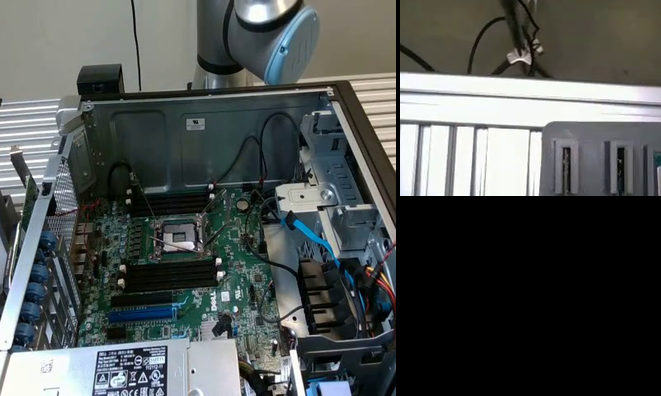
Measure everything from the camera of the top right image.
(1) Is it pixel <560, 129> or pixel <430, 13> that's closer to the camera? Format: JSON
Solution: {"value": "pixel <560, 129>"}
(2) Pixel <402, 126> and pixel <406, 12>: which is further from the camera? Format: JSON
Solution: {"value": "pixel <406, 12>"}
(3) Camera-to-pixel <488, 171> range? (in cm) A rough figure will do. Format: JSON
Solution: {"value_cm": 27}
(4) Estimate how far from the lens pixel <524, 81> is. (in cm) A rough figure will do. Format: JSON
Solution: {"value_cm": 28}
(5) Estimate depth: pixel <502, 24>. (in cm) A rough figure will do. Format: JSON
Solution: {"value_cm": 118}
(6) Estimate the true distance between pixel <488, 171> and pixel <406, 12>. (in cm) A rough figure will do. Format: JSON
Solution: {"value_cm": 104}
